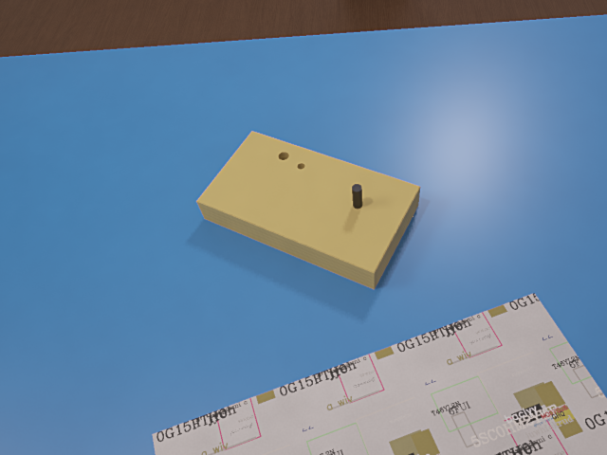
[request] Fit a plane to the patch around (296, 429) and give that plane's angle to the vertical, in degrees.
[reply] 90 deg
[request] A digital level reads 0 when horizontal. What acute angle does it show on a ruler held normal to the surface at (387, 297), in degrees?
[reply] 90 deg
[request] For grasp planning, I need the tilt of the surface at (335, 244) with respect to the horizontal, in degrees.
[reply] 0 deg
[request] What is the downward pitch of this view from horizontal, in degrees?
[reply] 55 deg
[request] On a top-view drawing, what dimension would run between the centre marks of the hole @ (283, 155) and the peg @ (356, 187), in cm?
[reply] 6 centimetres
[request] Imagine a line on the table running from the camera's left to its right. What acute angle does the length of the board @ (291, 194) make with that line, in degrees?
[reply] 29 deg
